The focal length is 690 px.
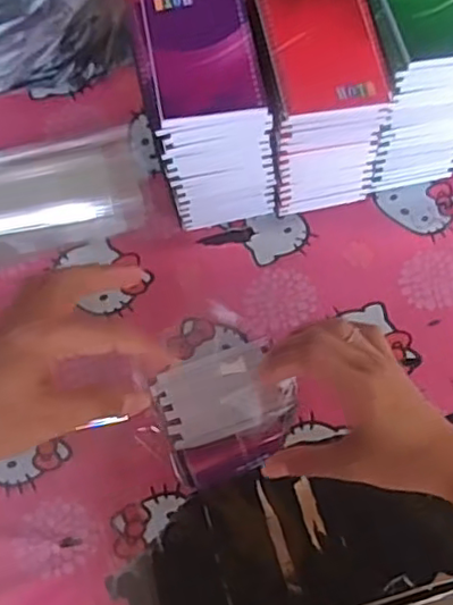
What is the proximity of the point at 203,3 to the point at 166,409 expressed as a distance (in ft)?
1.11

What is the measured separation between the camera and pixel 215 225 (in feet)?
2.26

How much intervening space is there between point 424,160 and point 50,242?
0.37 meters

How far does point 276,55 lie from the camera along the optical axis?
56.1 centimetres

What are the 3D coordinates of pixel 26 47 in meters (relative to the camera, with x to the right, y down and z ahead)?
(-0.185, -0.234, 0.699)

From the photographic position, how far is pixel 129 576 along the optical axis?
1.754 ft

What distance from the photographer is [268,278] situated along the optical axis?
0.66 m

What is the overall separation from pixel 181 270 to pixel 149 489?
21.2cm

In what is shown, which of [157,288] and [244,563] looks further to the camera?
[157,288]

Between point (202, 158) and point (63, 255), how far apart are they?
0.18 meters

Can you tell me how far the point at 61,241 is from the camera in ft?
2.27

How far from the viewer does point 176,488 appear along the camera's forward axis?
56.9 cm

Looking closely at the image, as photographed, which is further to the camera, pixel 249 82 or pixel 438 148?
pixel 438 148

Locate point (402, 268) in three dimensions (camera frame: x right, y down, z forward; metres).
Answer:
(0.171, -0.030, 0.659)

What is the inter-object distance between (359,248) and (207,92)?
0.696 ft

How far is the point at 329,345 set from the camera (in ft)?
1.40

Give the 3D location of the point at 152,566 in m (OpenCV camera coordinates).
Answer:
(-0.059, 0.216, 0.538)

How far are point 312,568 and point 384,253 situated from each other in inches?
12.01

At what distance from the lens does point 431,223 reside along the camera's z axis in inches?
26.73

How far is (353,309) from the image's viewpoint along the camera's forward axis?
0.64 meters
